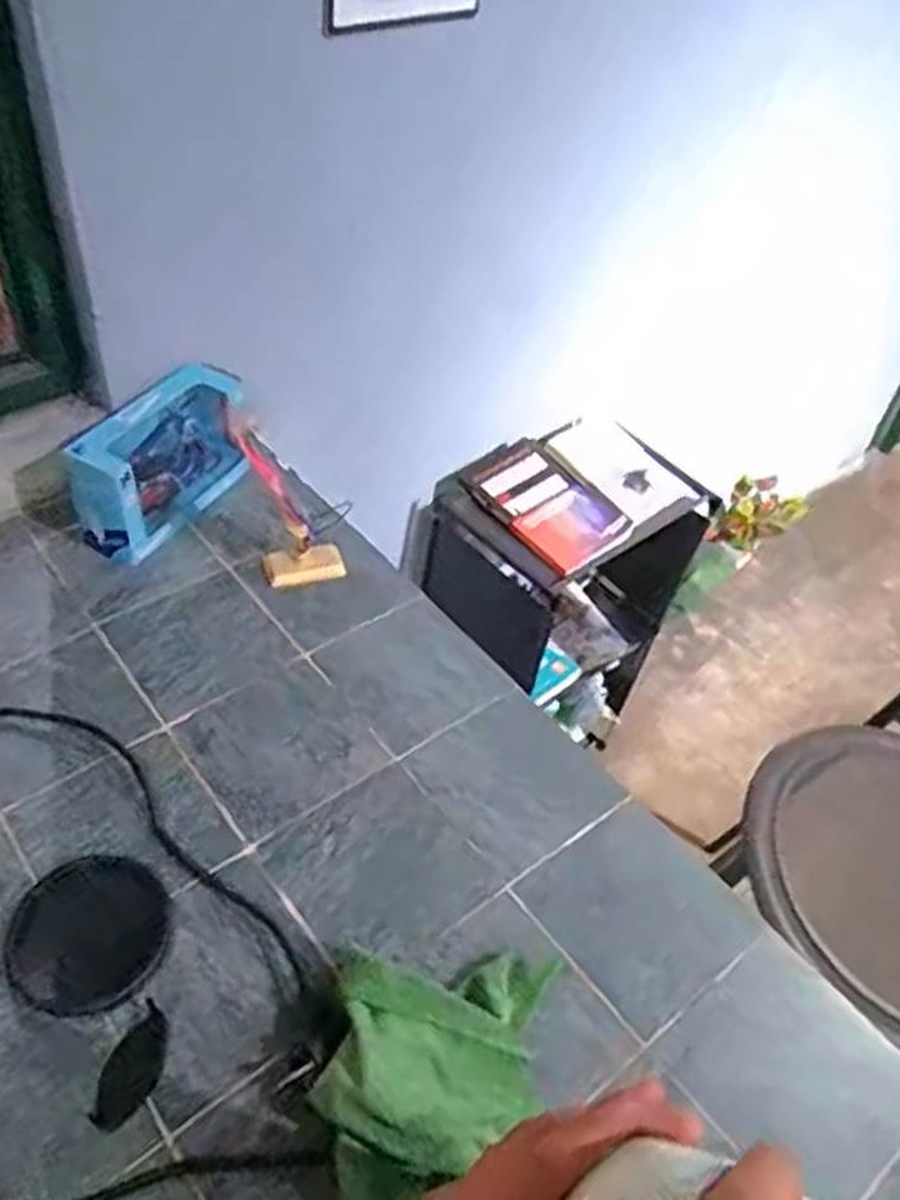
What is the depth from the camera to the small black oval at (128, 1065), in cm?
61.0
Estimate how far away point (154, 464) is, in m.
0.936
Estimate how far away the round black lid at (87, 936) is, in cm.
66.6
